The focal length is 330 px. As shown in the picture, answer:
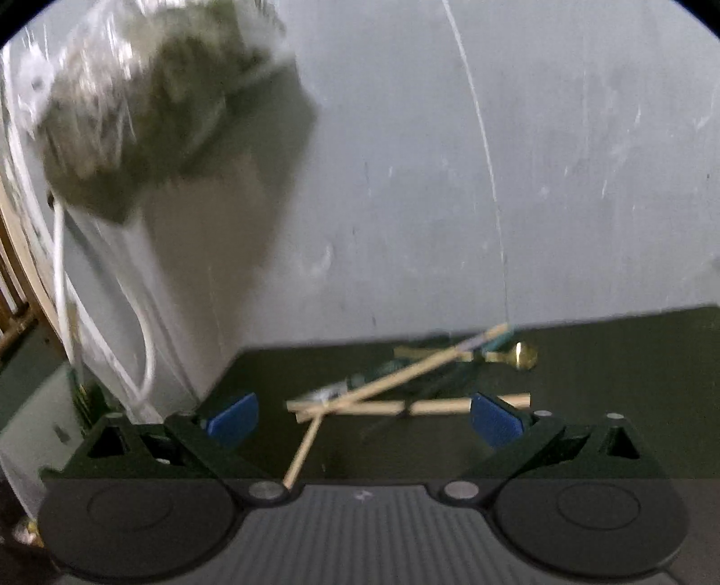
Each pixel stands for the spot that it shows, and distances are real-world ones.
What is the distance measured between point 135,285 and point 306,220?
366 mm

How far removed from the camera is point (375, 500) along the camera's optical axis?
52 mm

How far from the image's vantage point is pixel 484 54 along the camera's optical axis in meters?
0.208

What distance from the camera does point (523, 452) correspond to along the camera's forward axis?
0.067 metres

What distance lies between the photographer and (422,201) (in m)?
0.302

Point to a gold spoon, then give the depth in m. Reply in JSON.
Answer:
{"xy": [524, 355], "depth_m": 0.304}

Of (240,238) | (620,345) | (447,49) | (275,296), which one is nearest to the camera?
(447,49)

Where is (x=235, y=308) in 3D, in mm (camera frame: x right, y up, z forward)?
(-181, 1, 446)

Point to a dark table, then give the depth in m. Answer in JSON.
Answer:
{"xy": [608, 404], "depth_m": 0.224}

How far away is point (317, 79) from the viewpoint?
0.255 meters

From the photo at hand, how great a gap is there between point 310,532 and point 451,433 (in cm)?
24.4

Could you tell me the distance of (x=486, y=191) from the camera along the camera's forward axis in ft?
0.920

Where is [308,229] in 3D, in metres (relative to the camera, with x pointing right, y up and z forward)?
(-0.061, 0.086, 0.350)

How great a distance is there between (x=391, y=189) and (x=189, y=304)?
357 millimetres

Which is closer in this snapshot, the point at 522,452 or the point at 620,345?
the point at 522,452

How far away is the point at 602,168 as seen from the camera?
231mm

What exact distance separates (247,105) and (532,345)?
0.387 metres

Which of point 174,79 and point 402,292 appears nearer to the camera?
point 174,79

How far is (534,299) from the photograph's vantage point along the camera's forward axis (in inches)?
12.83
